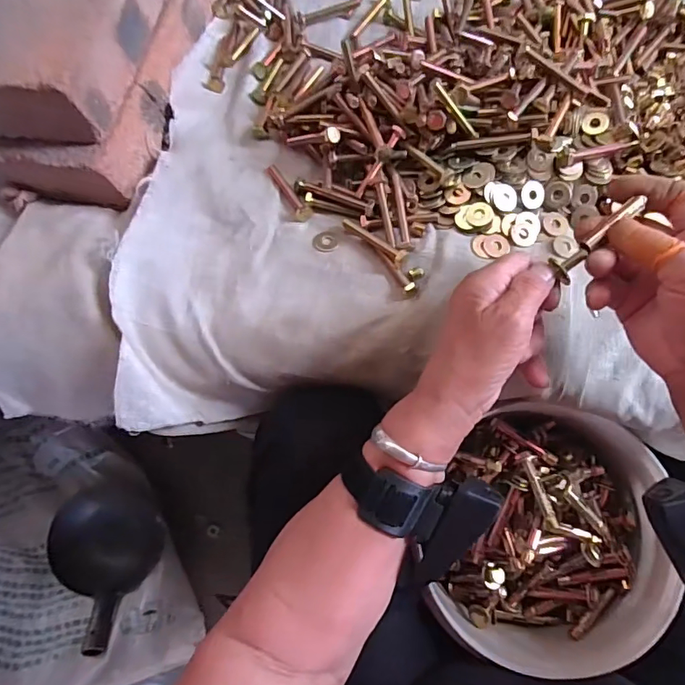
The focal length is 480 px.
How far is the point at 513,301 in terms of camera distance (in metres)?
0.276

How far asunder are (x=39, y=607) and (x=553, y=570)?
76.7 centimetres

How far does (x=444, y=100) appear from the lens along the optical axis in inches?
14.58

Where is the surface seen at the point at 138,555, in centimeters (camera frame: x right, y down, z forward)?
(-32.7, 34.6, 79.6)

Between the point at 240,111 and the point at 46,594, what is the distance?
782 millimetres

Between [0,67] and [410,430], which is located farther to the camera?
[0,67]

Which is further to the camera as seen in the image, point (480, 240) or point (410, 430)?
point (480, 240)

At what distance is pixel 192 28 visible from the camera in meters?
0.473

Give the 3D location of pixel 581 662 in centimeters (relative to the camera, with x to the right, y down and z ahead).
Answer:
(18.8, 25.0, 35.5)

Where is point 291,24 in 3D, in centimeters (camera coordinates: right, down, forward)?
(-4.8, -31.2, 49.1)

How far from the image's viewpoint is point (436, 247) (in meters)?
0.392

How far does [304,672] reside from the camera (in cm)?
29.1

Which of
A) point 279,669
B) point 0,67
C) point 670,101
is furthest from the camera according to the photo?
point 670,101

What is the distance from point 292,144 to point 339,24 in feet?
0.515

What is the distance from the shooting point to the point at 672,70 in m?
0.437

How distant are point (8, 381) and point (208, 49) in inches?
13.75

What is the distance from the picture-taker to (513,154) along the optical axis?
0.388m

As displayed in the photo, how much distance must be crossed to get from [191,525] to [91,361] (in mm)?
535

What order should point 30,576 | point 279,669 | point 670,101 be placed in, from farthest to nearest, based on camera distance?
point 30,576, point 670,101, point 279,669

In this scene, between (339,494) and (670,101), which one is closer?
(339,494)

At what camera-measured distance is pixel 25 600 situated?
0.761m

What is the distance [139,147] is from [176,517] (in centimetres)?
61.5

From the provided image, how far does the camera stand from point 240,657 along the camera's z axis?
285 millimetres
